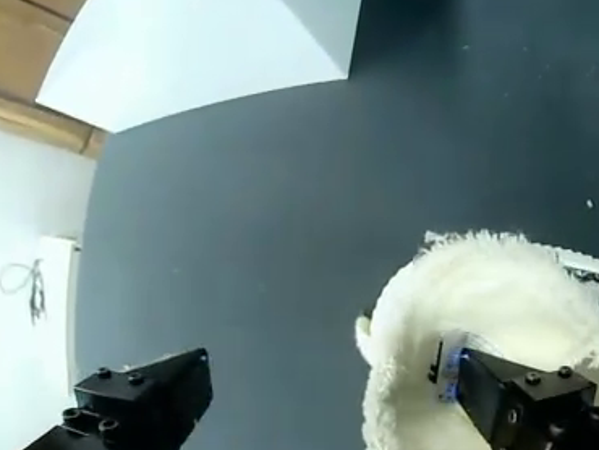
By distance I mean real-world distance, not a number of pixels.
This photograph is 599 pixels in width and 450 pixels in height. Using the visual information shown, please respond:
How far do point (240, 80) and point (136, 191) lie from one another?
190 millimetres

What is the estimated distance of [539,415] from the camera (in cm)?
5.3

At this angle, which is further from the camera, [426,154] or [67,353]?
[67,353]

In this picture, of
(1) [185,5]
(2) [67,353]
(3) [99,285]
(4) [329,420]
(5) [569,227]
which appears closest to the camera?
(5) [569,227]

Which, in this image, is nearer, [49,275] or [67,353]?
[67,353]

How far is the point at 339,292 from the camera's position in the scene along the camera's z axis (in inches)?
8.45

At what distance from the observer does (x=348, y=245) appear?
8.58 inches

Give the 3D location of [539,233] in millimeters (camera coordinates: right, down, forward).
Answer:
(133, 4, 156)

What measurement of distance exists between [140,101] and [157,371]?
1.081 feet

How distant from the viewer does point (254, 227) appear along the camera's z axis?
26.1 cm

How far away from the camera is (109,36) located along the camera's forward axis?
208 mm

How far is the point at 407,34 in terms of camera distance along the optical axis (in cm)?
22.6

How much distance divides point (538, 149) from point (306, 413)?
8.98 inches

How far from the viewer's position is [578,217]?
14.5 centimetres

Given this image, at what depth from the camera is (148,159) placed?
37.0 centimetres

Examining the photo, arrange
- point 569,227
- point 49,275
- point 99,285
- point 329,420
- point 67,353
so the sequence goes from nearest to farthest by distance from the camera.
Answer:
point 569,227
point 329,420
point 99,285
point 67,353
point 49,275

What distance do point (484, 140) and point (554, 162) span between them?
4.6cm

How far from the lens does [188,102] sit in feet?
1.076

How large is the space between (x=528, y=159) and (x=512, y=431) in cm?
16.2

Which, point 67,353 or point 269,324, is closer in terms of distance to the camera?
point 269,324

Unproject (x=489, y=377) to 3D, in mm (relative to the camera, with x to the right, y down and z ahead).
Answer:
(53, 43, 78)

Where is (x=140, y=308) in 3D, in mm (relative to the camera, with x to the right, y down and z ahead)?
(-171, 86, 329)

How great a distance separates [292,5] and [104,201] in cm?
37.0
